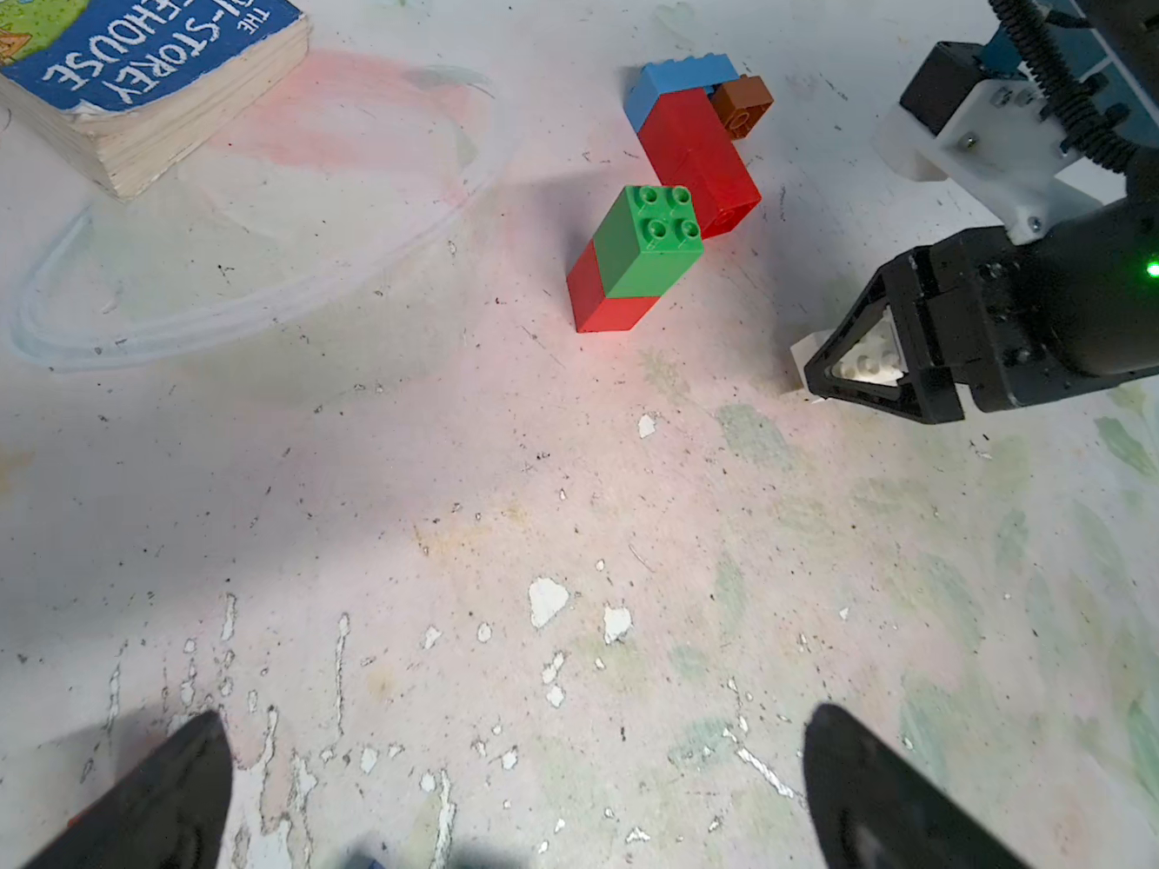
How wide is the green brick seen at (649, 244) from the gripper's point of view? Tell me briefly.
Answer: Measured across, the green brick seen at (649, 244) comes to 4.8cm.
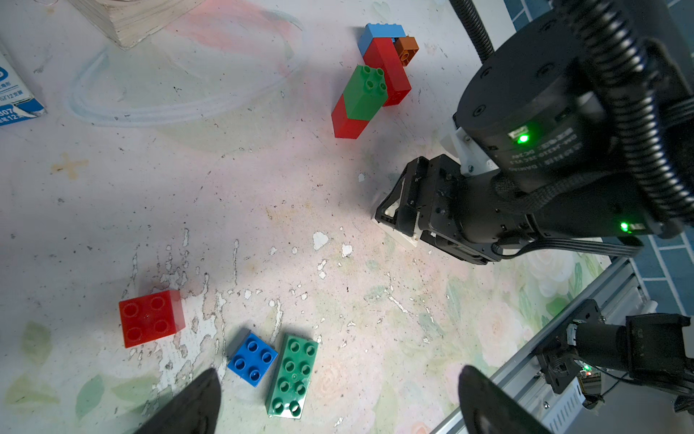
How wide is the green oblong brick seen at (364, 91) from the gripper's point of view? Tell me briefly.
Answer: Measured across, the green oblong brick seen at (364, 91) comes to 5.0cm.
